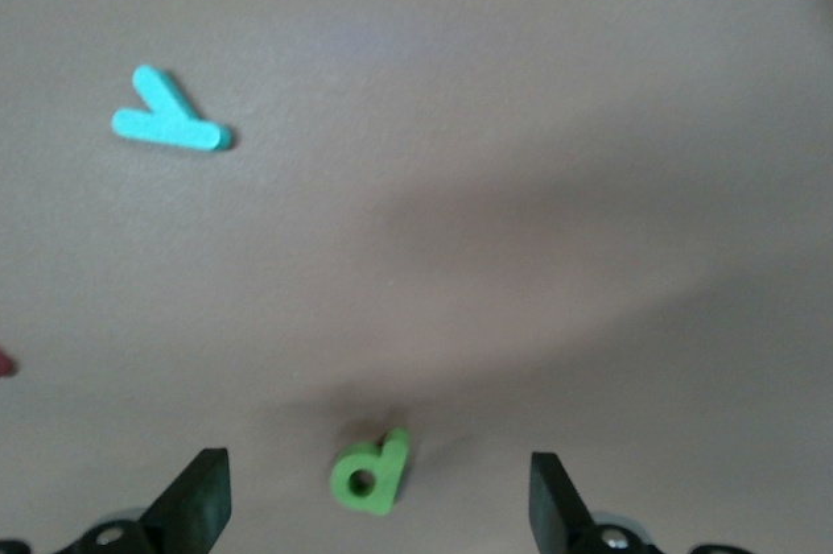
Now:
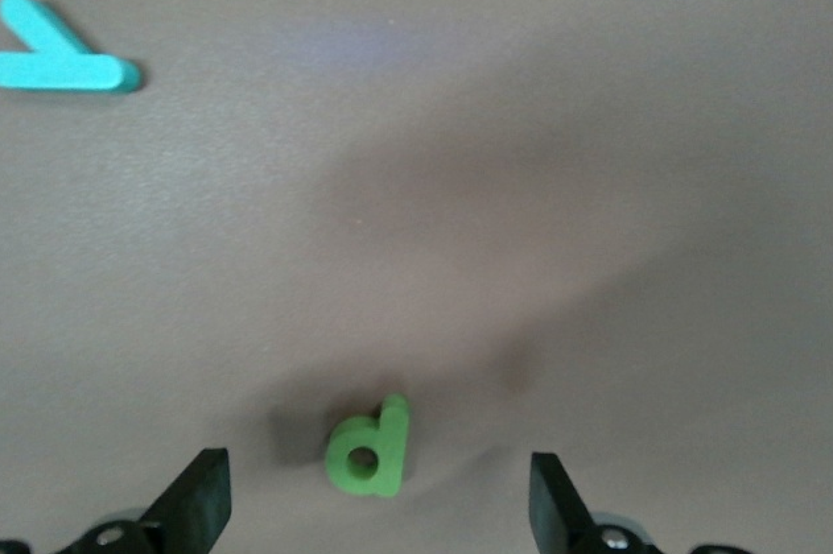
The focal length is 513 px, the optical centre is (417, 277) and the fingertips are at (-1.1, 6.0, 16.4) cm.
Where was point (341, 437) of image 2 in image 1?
[347, 458]
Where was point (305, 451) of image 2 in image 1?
[315, 464]
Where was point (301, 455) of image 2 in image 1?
[311, 468]
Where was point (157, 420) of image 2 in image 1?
[193, 419]
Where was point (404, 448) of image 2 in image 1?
[399, 476]
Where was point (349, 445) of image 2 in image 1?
[353, 466]
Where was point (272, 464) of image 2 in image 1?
[285, 472]
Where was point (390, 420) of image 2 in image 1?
[391, 450]
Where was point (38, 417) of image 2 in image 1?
[93, 401]
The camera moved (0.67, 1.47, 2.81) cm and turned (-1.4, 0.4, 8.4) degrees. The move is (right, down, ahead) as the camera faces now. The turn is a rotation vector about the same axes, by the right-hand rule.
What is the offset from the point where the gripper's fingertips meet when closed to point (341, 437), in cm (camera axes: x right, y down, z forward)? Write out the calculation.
Same point in image 1: (347, 458)
Lens distortion: small
Corrected for the turn = (347, 458) rotated by (1.4, -0.4, -8.4) degrees = (370, 453)
Shift in x = 370 − 341 = 29 px
Pixels from centre = 370 − 417 = -47 px
Depth = (focal length × move right − pixels from centre × move ahead) / shift = (513 × 0.67 − (-47) × 2.81) / 29 = (343.71 − (-132.07)) / 29 = 475.78 / 29 = 16.4 cm
Right of the camera = (x − centre x) × depth / focal length = (341 − 417) × 16.4 / 513 = -2.4 cm
Down from the camera = (y − centre y) × depth / focal length = (437 − 277) × 16.4 / 513 = 5.1 cm
From the fingertips = (right, down, depth) − fingertips = (-2.4, 5.1, 16.4) − (-1.1, 6.0, 16.4) = (-1.3, -0.9, 0.0) cm
If I closed now, would that point be between the fingertips? yes
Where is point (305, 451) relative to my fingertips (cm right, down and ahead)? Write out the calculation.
Same point in image 1: (315, 464)
Lens distortion: small
Corrected for the turn = (315, 464) rotated by (1.4, -0.4, -8.4) degrees = (340, 463)
Shift in x = 340 − 305 = 35 px
Pixels from centre = 340 − 417 = -77 px
Depth = (focal length × move right − pixels from centre × move ahead) / shift = (513 × 0.67 − (-77) × 2.81) / 35 = (343.71 − (-216.37)) / 35 = 560.08 / 35 = 16.0 cm
Right of the camera = (x − centre x) × depth / focal length = (305 − 417) × 16.0 / 513 = -3.5 cm
Down from the camera = (y − centre y) × depth / focal length = (451 − 277) × 16.0 / 513 = 5.4 cm
From the fingertips = (right, down, depth) − fingertips = (-3.5, 5.4, 16.0) − (-1.1, 6.0, 16.4) = (-2.4, -0.6, -0.4) cm
If I closed now, would that point be between the fingertips? maybe
